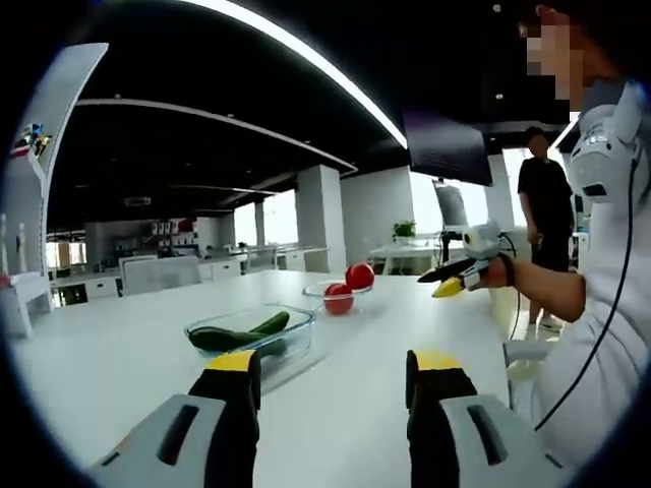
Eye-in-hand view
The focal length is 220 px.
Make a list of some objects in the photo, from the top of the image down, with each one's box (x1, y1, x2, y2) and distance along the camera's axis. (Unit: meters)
black monitor: [404, 111, 492, 186], 0.836 m
black monitor: [432, 181, 468, 230], 0.919 m
green potted plant: [393, 221, 416, 244], 2.886 m
white chair: [245, 246, 278, 273], 2.798 m
white chair: [124, 256, 201, 296], 0.806 m
red tomato: [345, 263, 374, 290], 0.471 m
clear glass bowl: [303, 280, 372, 317], 0.572 m
red tomato: [324, 283, 354, 315], 0.468 m
clear glass bowl: [184, 303, 315, 392], 0.292 m
green cucumber: [250, 311, 290, 336], 0.342 m
green cucumber: [188, 326, 287, 357], 0.205 m

